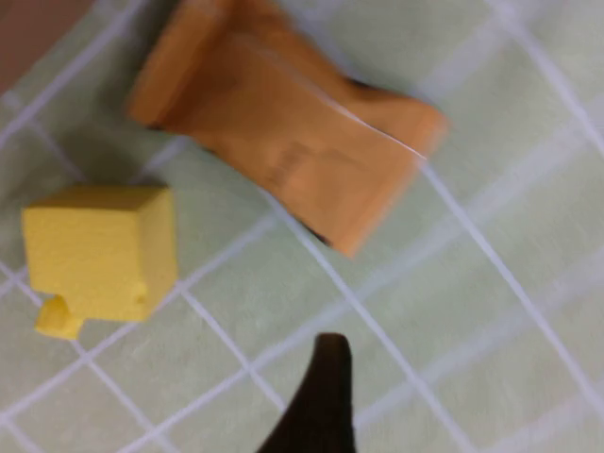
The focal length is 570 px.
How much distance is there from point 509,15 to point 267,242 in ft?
0.386

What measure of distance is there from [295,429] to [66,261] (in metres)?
0.122

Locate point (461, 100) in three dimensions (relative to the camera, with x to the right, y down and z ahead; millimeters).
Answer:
(58, -48, 205)

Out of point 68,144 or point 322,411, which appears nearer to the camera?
point 322,411

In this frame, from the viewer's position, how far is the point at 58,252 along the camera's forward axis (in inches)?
6.90

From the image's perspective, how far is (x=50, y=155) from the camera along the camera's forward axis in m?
0.213

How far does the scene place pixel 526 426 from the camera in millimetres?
228

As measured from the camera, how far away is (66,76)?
0.208m

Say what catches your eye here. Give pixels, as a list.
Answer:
- pack [283, 123]

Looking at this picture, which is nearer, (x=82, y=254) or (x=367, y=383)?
(x=82, y=254)

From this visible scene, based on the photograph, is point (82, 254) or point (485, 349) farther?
point (485, 349)

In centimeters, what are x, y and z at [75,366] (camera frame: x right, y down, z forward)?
(-9.2, 5.5, 23.7)

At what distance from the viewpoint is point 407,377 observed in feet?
0.748

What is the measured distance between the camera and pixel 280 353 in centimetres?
23.0

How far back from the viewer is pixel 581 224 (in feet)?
0.690

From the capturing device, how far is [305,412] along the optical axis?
82 millimetres

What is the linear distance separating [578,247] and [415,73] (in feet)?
0.290

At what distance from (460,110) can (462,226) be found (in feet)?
0.140
